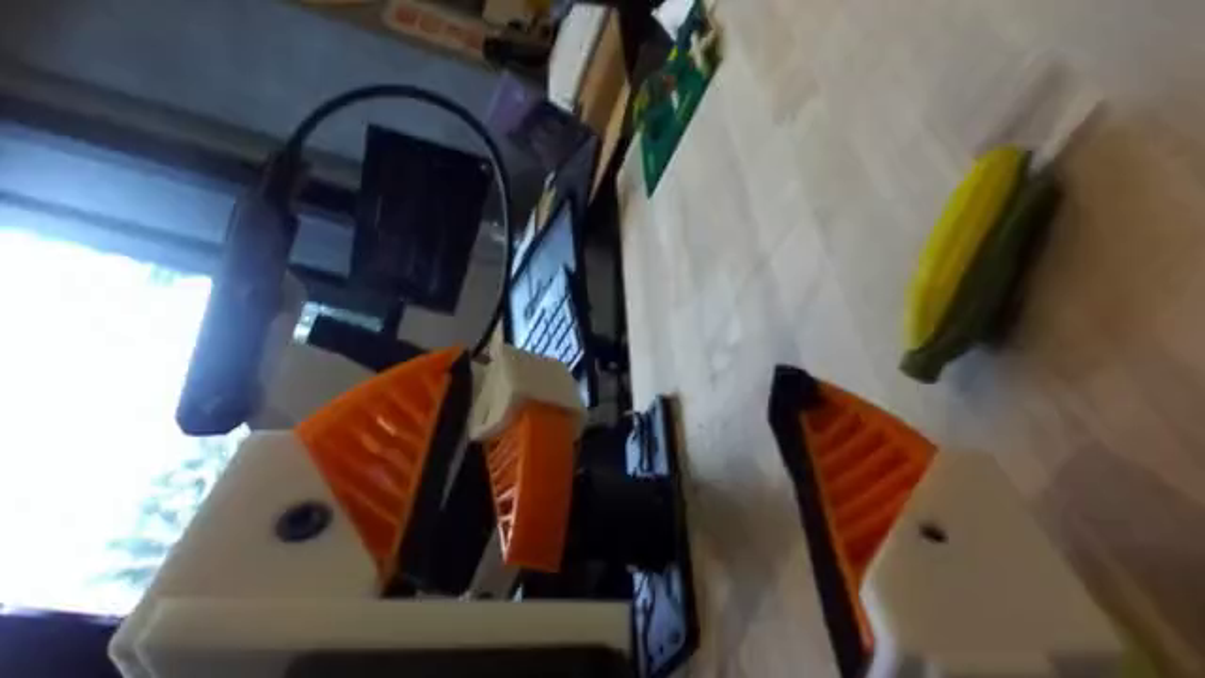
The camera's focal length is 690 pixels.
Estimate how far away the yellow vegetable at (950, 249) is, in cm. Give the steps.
True size ~ 7.7 cm
Edge pixels: (906, 329), (1009, 147)
Apparent size = sqrt((1009 - 906)**2 + (329 - 147)**2) = 209 px
Depth = focal length * true size / apparent size = 690 * 7.7 / 209 = 25.4 cm
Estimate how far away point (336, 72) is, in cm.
278.0
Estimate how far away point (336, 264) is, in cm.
313.3
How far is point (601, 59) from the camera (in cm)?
171.1
